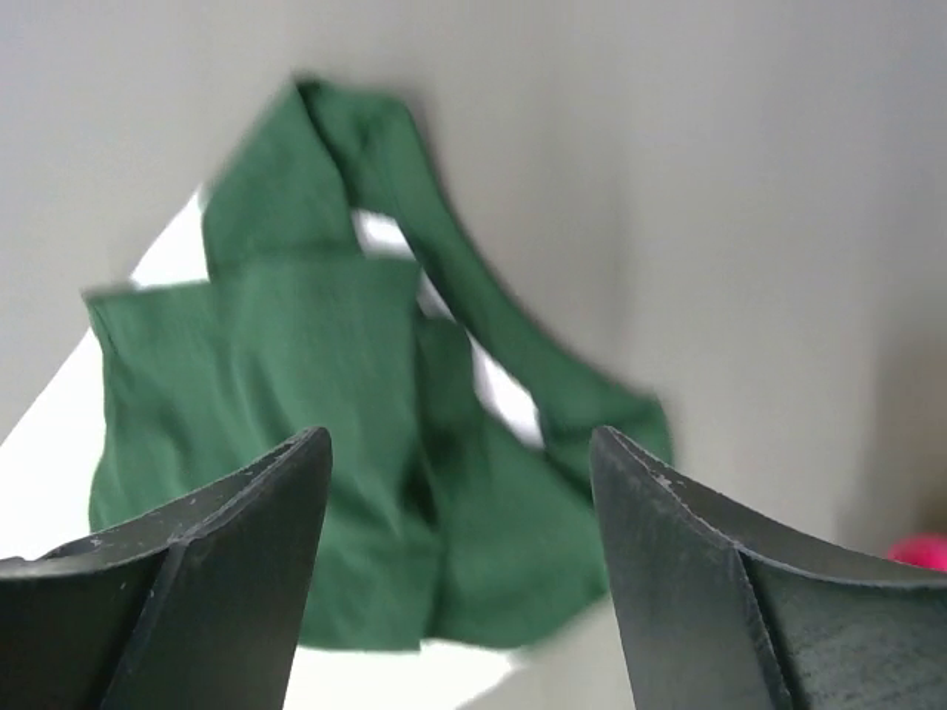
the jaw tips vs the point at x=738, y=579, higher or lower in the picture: higher
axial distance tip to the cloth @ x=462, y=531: 0.028 m
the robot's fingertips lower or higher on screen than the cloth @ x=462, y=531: higher
